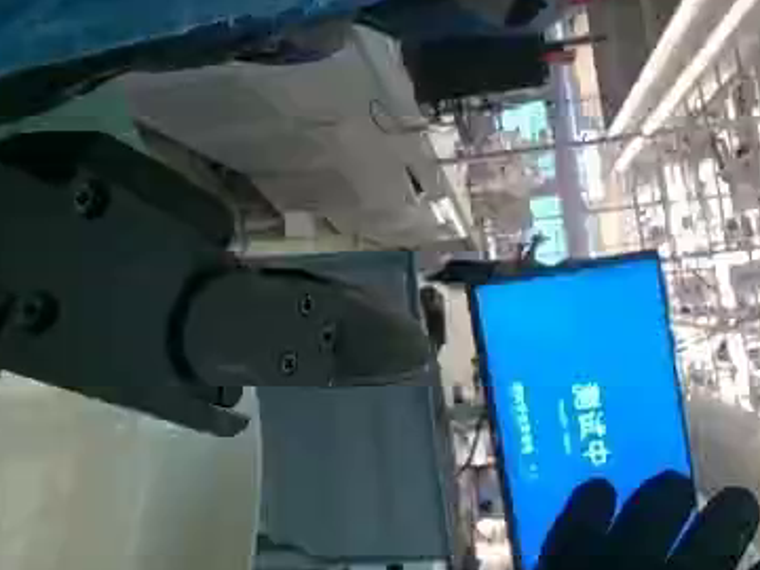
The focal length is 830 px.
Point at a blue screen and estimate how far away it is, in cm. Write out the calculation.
Location: (579, 395)
Edges: (492, 426), (683, 395)
Size in the image = √((683 − 492)² + (426 − 395)²) = 193 px
True size ≈ 33.7 cm
Depth = focal length × true size / size in the image = 830 × 33.7 / 193 = 144.9 cm
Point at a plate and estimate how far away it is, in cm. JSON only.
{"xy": [62, 541], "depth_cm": 35.0}
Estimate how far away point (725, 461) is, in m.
5.412
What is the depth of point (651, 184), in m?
5.551
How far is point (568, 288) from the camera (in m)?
1.480
